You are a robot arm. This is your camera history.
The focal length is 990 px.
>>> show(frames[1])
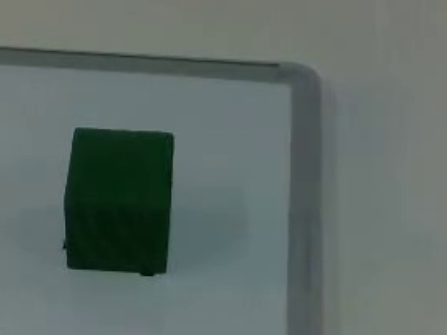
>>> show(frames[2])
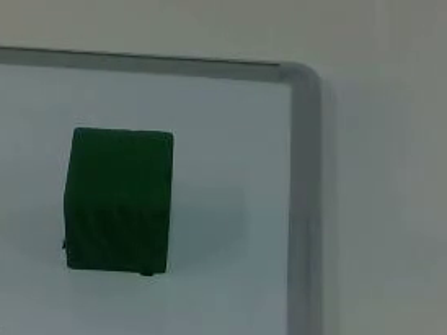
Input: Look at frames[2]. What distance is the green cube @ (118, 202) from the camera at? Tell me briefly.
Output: The camera sees the green cube @ (118, 202) at a depth of 0.447 metres.
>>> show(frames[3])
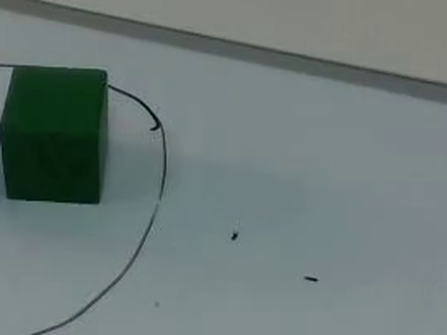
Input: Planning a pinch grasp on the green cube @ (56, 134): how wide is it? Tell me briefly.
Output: Side to side, the width of the green cube @ (56, 134) is about 0.051 metres.
